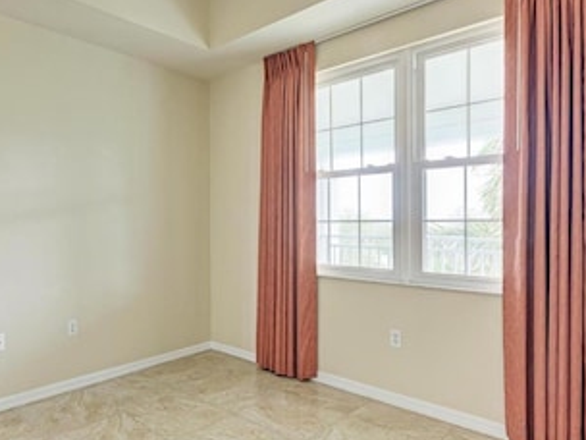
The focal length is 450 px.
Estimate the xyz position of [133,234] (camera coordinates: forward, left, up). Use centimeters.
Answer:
(356, 135, -12)

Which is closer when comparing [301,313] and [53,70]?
[53,70]

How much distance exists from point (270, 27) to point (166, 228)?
1.83 meters

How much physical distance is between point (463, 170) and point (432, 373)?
126cm

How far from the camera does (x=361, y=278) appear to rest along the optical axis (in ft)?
11.1

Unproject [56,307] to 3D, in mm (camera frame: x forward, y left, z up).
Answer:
(2971, 1726, -641)

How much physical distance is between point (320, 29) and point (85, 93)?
178 centimetres

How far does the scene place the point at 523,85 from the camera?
2673mm

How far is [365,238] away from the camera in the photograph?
3.42m

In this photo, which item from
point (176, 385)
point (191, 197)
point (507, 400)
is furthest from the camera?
point (191, 197)

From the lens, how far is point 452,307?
9.92ft

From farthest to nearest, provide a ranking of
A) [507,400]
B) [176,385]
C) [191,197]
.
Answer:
[191,197]
[176,385]
[507,400]

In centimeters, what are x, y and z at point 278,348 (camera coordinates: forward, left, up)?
(359, 16, -101)

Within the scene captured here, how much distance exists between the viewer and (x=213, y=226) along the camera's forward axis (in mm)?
4239

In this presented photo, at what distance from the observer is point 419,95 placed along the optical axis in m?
3.16

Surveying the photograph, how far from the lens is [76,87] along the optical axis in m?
3.07

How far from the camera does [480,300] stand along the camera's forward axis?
2.93 m

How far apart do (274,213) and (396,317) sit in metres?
1.16

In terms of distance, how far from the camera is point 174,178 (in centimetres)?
390

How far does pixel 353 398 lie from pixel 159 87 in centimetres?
288

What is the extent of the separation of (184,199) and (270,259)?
1.00 m

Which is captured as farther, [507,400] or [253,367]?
[253,367]

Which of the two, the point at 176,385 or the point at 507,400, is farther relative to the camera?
the point at 176,385
